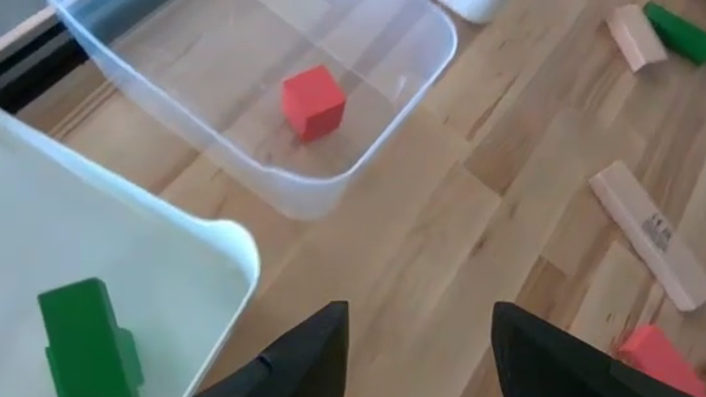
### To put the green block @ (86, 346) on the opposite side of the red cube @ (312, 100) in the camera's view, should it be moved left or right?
Right

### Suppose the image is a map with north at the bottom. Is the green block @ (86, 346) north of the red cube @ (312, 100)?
Yes

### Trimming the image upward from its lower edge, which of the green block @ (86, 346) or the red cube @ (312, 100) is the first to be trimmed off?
The green block

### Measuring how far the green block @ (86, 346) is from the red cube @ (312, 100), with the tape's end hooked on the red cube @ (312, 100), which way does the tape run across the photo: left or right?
Left

